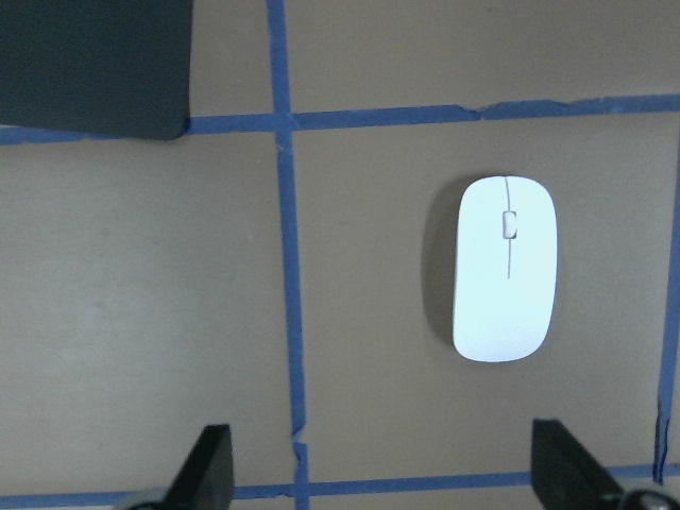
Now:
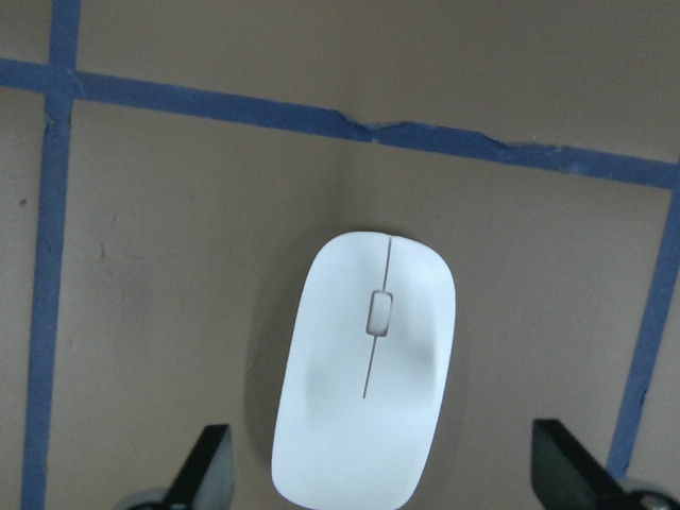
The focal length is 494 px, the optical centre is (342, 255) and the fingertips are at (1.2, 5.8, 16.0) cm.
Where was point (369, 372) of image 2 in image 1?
[509, 262]
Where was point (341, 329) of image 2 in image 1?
[487, 239]
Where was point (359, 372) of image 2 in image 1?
[503, 264]
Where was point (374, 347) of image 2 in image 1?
[510, 246]
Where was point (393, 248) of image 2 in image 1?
[509, 183]
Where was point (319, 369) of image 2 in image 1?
[477, 266]
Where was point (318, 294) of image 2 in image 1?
[468, 220]
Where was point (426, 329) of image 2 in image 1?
[540, 230]
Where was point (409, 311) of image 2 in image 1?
[527, 220]
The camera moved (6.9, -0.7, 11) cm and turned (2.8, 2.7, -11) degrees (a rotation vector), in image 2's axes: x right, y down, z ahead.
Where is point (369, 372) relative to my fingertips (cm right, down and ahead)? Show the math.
Same point in image 1: (509, 262)
Lens distortion: small
Without the rotation = (509, 262) rotated by (-2.8, -2.7, 11) degrees = (477, 315)
Parallax in x = 477 - 369 = 108 px
Pixels from centre = 477 - 342 = 135 px
Depth = (focal length * move right - pixels from centre * move ahead) / parallax = (494 * 6.9 - 135 * 11) / 108 = (3408.6 - 1485) / 108 = 1923.6 / 108 = 17.8 cm
Right of the camera = (x - centre x) * depth / focal length = (369 - 342) * 17.8 / 494 = 1.0 cm
Down from the camera = (y - centre y) * depth / focal length = (372 - 255) * 17.8 / 494 = 4.2 cm
From the fingertips = (right, down, depth) - fingertips = (1.0, 4.2, 17.8) - (1.2, 5.8, 16.0) = (-0.2, -1.6, 1.8) cm
Between the fingers? no
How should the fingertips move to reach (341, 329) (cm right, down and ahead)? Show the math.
Same point in image 1: (487, 239)
Lens distortion: small
Without the rotation = (487, 239) rotated by (-2.8, -2.7, 11) degrees = (460, 288)
Parallax in x = 460 - 341 = 119 px
Pixels from centre = 460 - 342 = 118 px
Depth = (focal length * move right - pixels from centre * move ahead) / parallax = (494 * 6.9 - 118 * 11) / 119 = (3408.6 - 1298) / 119 = 2110.6 / 119 = 17.7 cm
Right of the camera = (x - centre x) * depth / focal length = (341 - 342) * 17.7 / 494 = 0.0 cm
Down from the camera = (y - centre y) * depth / focal length = (329 - 255) * 17.7 / 494 = 2.7 cm
From the fingertips = (right, down, depth) - fingertips = (0.0, 2.7, 17.7) - (1.2, 5.8, 16.0) = (-1.2, -3.1, 1.7) cm
Between the fingers? no
